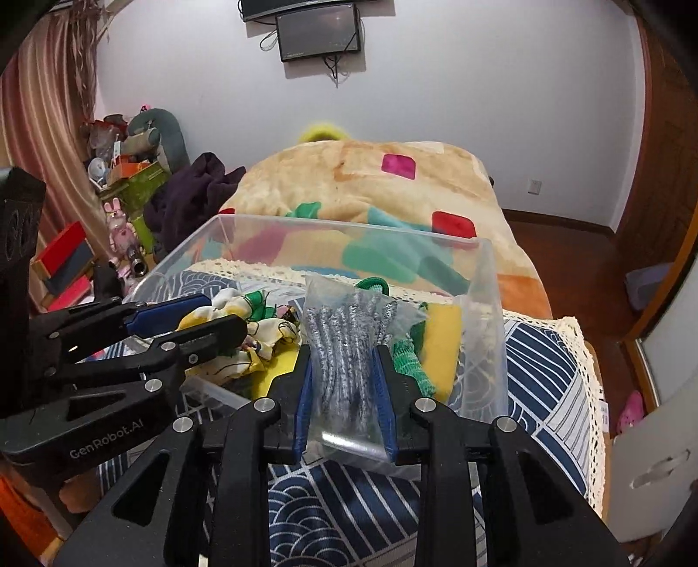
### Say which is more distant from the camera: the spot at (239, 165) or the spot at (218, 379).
The spot at (239, 165) is farther.

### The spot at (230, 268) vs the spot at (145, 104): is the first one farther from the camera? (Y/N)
N.

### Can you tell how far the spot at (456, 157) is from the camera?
Around 62.7 cm.

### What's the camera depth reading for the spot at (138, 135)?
The spot at (138, 135) sits about 112.1 cm away.

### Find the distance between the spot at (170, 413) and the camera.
Somewhere near 7.5 cm.

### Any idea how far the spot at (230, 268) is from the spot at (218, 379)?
18.9 cm or so.

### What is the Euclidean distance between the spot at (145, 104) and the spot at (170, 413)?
Somewhere around 207.0 cm.

